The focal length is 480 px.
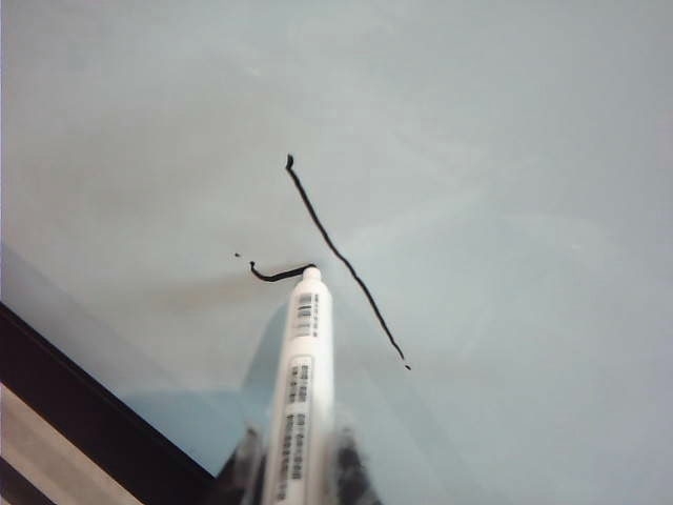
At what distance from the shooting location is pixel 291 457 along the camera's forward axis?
0.278 ft
